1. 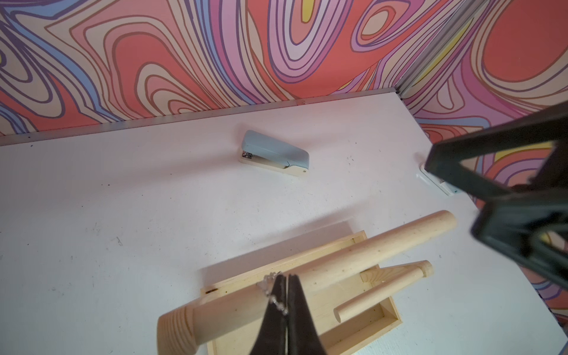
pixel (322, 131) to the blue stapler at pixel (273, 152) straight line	19.1 centimeters
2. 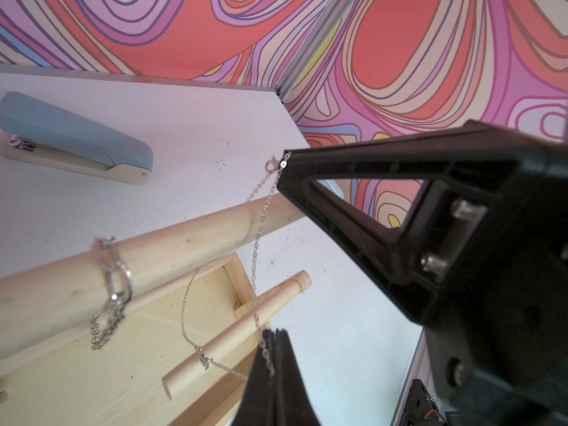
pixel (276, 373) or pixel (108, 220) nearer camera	pixel (276, 373)
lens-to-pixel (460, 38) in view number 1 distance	55.5 centimeters
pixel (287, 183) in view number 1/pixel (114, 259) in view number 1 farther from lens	pixel (287, 183) in view number 1
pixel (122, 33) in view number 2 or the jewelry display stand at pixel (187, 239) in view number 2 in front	the jewelry display stand at pixel (187, 239) in view number 2
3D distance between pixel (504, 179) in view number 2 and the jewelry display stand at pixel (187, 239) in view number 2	10.3 centimeters
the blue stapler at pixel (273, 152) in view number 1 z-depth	39.4 centimeters
